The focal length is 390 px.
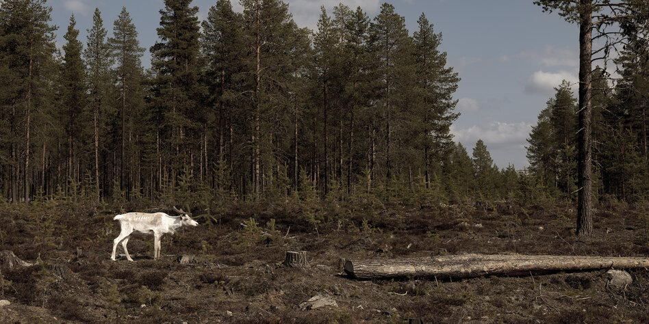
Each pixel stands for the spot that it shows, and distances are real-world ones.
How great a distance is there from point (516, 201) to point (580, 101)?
41.0ft

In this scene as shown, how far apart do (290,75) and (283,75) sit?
1485mm

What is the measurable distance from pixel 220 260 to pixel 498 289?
786 cm

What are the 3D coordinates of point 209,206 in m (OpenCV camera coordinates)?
(-5.77, 2.21, 19.70)

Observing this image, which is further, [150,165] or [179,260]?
[150,165]

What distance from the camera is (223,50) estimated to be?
3148 cm

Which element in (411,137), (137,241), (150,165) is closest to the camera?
(137,241)

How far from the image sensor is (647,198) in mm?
29906

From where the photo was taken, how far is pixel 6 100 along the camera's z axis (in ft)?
98.1

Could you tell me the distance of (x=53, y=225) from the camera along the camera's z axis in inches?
629

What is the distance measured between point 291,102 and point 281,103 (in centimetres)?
129

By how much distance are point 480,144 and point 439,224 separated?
161ft

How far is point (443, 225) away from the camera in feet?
56.1

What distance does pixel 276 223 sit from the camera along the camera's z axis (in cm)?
1836

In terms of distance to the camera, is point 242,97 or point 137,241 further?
point 242,97

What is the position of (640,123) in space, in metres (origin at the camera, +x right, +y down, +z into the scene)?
(32.54, -3.98, 40.56)

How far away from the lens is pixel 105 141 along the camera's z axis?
47.9 metres

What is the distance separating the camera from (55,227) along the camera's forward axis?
52.6ft

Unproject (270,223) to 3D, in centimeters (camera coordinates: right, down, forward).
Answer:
(-200, 231, 1466)

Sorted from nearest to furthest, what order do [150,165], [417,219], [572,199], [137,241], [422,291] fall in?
[422,291], [137,241], [417,219], [572,199], [150,165]

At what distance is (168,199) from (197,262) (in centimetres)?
1318

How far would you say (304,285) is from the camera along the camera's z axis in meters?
9.10

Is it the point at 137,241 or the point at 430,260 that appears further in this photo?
the point at 137,241
